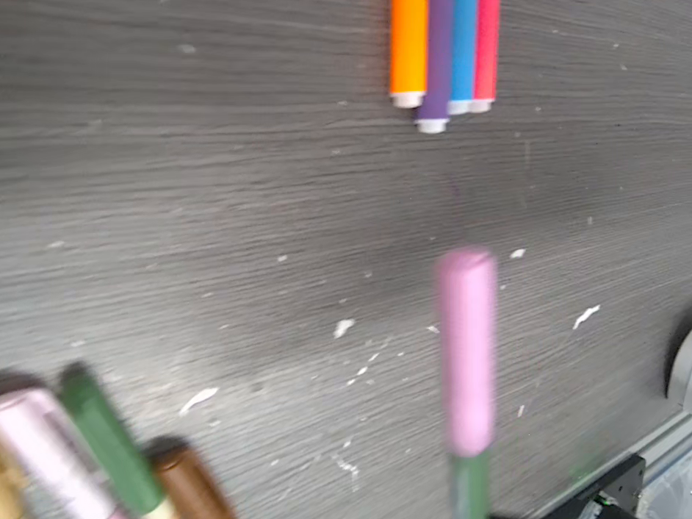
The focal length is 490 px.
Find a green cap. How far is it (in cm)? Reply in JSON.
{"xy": [84, 402], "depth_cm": 17.0}
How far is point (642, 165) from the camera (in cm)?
38.3
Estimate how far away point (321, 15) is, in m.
0.202
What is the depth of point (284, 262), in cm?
21.7
